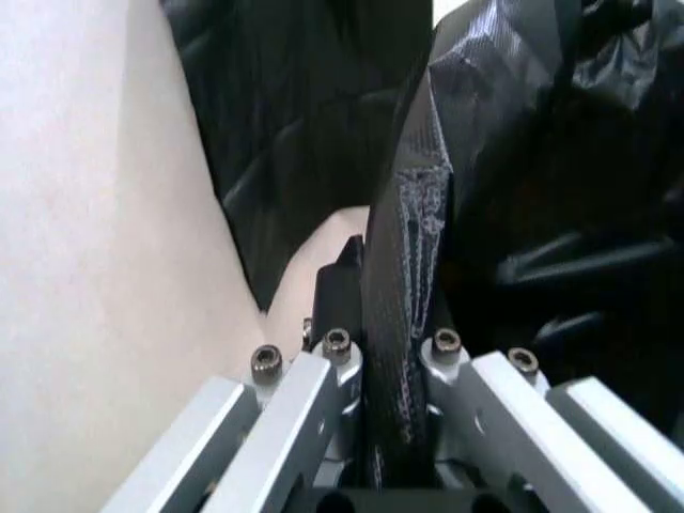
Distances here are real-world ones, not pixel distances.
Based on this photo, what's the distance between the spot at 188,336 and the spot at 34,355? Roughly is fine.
It comes to 14 cm.
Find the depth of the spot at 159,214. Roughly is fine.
It's about 36 cm away.
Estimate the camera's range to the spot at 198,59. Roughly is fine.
Roughly 28 cm from the viewpoint.
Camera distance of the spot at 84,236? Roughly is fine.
The camera is 33 cm from the spot at 84,236.
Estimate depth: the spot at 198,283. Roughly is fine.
I'd estimate 41 cm.
